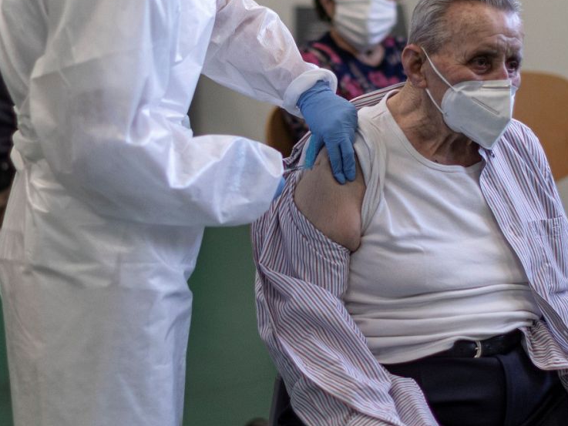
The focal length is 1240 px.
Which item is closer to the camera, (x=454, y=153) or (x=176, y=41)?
(x=176, y=41)

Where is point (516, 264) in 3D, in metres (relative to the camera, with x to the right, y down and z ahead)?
(0.36, 0.08, 1.93)

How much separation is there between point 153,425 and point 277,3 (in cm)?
366

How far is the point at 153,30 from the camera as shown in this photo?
156cm

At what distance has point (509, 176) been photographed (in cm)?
197

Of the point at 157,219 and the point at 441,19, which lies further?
the point at 441,19

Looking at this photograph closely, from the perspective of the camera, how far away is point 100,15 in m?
1.51

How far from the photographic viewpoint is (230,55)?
195cm

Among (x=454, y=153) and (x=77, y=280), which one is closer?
(x=77, y=280)

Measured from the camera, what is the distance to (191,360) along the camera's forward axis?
340 cm

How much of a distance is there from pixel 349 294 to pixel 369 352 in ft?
0.36

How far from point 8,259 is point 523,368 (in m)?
0.78

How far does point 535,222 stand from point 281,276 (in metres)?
0.43

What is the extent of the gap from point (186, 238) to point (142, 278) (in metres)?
0.09

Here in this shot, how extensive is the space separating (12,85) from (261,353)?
1.88 metres

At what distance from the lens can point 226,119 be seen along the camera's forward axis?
17.8 feet

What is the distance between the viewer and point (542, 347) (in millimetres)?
1917

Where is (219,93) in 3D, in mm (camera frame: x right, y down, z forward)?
(-285, -527, 5470)

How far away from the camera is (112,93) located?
1.51 metres

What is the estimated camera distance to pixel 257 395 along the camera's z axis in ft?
10.4

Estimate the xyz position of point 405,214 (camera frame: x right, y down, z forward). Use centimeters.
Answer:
(19, 0, 189)
